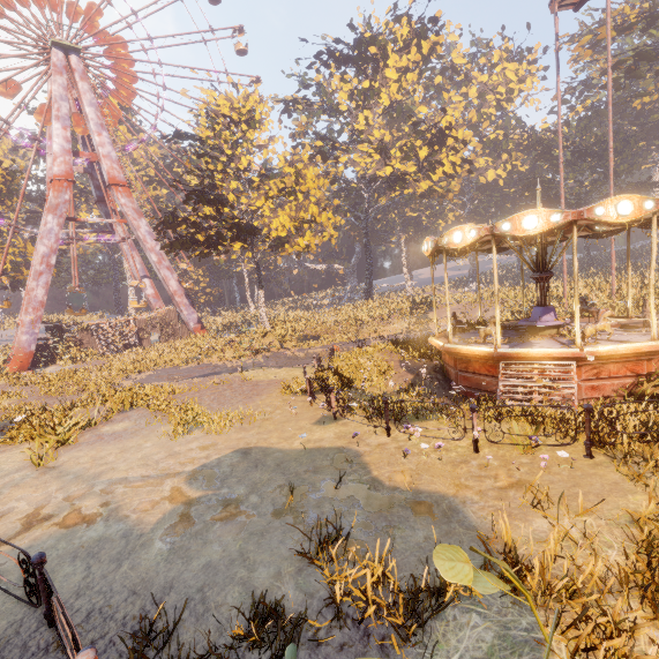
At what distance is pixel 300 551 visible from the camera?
5.31 metres

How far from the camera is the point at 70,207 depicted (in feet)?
110

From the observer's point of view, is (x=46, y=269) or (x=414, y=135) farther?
(x=414, y=135)

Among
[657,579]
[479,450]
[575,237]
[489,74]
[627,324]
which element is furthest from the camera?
[489,74]

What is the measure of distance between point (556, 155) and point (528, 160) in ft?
48.8

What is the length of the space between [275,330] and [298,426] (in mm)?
19889

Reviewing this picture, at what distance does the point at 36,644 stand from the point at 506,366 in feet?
36.0

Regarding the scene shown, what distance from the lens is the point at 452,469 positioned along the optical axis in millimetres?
7256

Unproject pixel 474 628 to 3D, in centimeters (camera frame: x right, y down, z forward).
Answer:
(153, 316, 389)

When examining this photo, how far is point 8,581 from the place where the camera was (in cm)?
474

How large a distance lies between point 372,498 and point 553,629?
5.86 m

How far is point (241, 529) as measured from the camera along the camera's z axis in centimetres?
597

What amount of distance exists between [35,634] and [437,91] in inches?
2666

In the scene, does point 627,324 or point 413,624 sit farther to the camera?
point 627,324

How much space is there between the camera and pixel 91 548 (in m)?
5.80

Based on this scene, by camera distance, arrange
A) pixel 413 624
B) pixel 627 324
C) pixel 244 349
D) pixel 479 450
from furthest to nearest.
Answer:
1. pixel 244 349
2. pixel 627 324
3. pixel 479 450
4. pixel 413 624

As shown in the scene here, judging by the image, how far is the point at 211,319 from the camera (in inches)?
2372

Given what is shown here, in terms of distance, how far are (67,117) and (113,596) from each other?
129 ft

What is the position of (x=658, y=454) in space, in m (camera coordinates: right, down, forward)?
(5.62, 2.15, 6.52)

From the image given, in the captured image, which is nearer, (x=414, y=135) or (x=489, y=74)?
(x=414, y=135)

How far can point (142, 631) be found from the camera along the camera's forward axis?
150 inches

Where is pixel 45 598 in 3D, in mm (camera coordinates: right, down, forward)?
(-3456, 3277, 4284)

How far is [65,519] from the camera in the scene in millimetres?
6727
